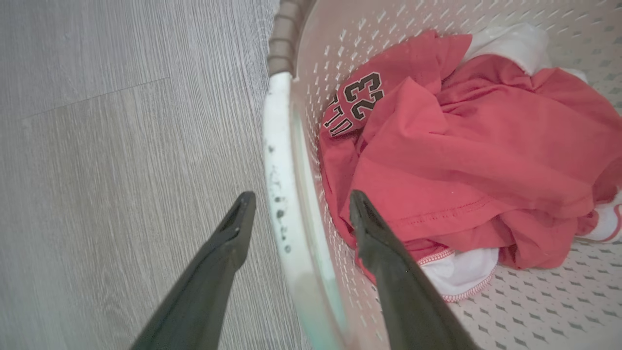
### Let me know the depth of pixel <573, 254>. Answer in cm.
~18.0 centimeters

### Let me know the depth of pixel <457, 292>. Answer in cm.
~16.7 centimeters

### Let me know the depth of pixel <243, 108>. Answer in cm.
~24.5 centimeters

### Let me know the depth of pixel <354, 124>. Answer in cm.
~19.6 centimeters

### Let me know the depth of pixel <540, 138>. Answer in cm.
~17.2 centimeters

### Let me know the depth of pixel <526, 21>. Answer in cm.
~17.7 centimeters

### Estimate the distance between the camera and pixel <177, 177>. Answer in cm.
~24.4 centimeters

### Work out how far pixel <526, 21> is from pixel <354, 124>. Answer in cm.
~15.7 centimeters

